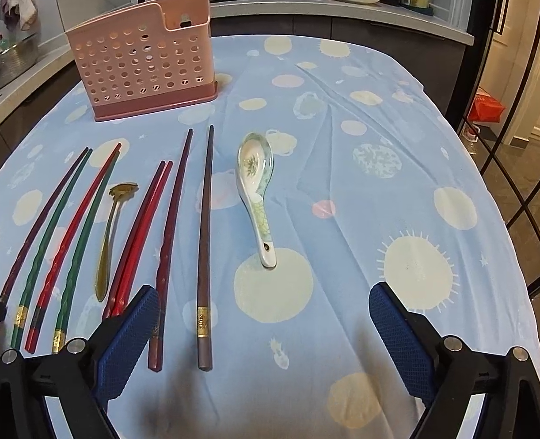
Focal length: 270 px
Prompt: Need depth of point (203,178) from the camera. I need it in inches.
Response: 9.3 inches.

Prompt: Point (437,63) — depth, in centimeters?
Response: 72.0 centimeters.

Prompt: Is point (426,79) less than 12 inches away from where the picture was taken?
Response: No.

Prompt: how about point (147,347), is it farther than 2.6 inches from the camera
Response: Yes.

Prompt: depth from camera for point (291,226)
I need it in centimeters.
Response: 20.4 centimeters.

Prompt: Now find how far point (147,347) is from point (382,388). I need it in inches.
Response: 5.7 inches.

